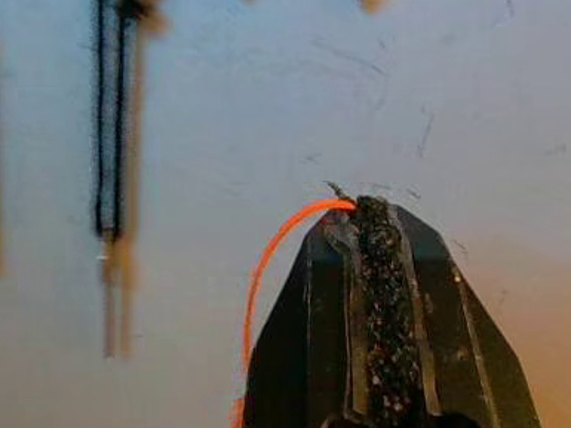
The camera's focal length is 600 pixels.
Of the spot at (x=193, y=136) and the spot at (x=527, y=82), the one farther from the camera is the spot at (x=193, y=136).
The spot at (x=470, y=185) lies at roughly 18 centimeters from the camera.
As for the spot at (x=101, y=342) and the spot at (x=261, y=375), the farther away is the spot at (x=101, y=342).
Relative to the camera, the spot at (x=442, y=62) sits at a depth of 18 centimeters.
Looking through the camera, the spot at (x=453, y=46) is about 17 centimeters away.
